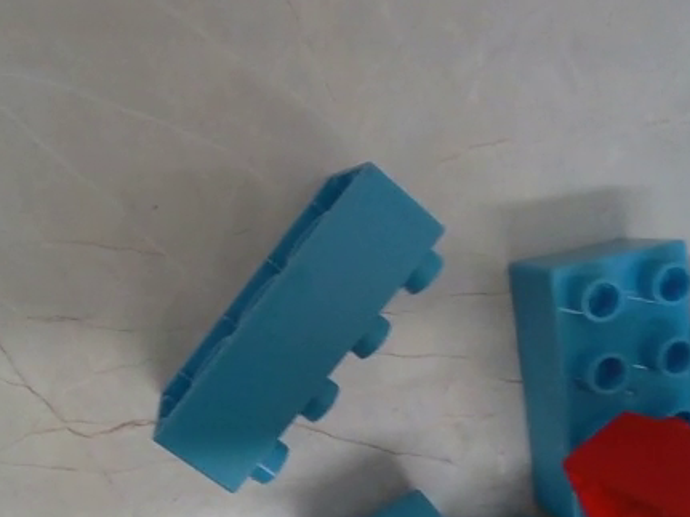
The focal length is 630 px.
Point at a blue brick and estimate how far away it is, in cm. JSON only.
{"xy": [298, 352], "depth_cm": 11.5}
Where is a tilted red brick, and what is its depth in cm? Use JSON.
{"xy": [681, 512], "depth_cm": 10.4}
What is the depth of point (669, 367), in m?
0.14
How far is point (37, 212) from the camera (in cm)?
13.3
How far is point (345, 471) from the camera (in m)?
0.15
